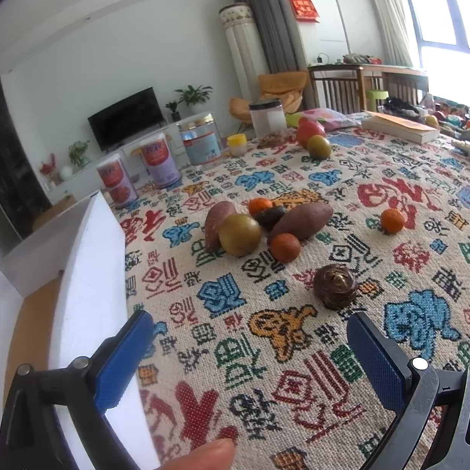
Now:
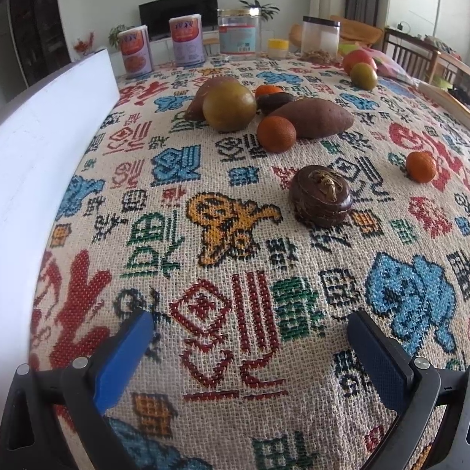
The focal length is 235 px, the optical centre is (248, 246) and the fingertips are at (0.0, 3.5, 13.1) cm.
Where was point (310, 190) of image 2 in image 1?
[329, 288]
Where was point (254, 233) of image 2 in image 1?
[304, 328]
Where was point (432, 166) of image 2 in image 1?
[400, 217]
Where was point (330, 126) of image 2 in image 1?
[319, 223]
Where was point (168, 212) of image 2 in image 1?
[237, 335]
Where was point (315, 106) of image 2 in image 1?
[303, 214]
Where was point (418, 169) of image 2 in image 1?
[391, 224]
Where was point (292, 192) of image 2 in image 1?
[317, 291]
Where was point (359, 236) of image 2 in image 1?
[369, 300]
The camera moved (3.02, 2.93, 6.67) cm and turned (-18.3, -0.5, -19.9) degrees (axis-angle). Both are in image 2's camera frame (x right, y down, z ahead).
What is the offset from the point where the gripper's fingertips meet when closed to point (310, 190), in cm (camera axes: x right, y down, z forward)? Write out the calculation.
In image 1: (329, 288)
Lens distortion: too large to triangulate
Depth ≈ 13.1 cm
Right of the camera ≈ 3.6 cm
Down from the camera ≈ -3.2 cm
Offset = (right, down, depth) − fingertips = (3.6, -3.2, 13.1) − (0.0, 3.5, 13.1) = (3.6, -6.7, 0.0) cm
Between the fingers? no
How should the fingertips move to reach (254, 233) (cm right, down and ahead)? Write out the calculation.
In image 1: (304, 328)
Lens distortion: small
With the camera's turn undone = (304, 328) rotated by (18.3, 0.5, 19.9) degrees = (286, 265)
Shift in x = 286 − 254 = 32 px
Pixels from centre = 286 − 248 = 38 px
Depth = (focal length × move right − pixels from centre × move ahead) ÷ shift = (235 × 3.02 − 38 × 6.67) ÷ 32 = (709.7 − 253.46) ÷ 32 = 456.24 ÷ 32 = 14.3 cm
Right of the camera = (x − centre x) × depth ÷ focal length = (254 − 248) × 14.3 ÷ 235 = 0.4 cm
Down from the camera = (y − centre y) × depth ÷ focal length = (233 − 246) × 14.3 ÷ 235 = -0.8 cm
Offset = (right, down, depth) − fingertips = (0.4, -0.8, 14.3) − (0.0, 3.5, 13.1) = (0.4, -4.3, 1.2) cm
Between the fingers? no
